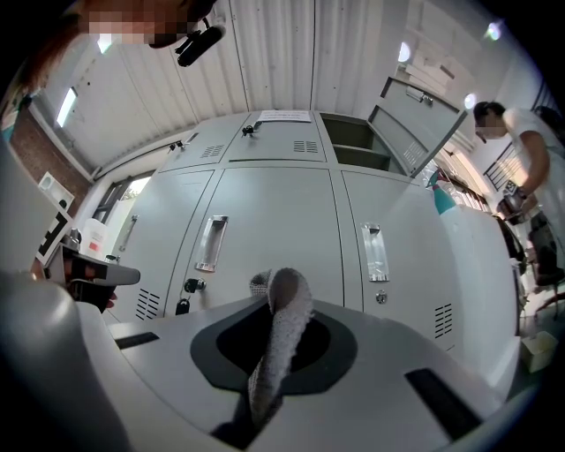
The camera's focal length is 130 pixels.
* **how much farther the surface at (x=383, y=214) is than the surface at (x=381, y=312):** 77 millimetres
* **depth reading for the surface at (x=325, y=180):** 275 millimetres
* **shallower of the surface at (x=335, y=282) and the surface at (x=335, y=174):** the surface at (x=335, y=282)
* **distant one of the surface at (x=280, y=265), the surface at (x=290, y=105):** the surface at (x=290, y=105)
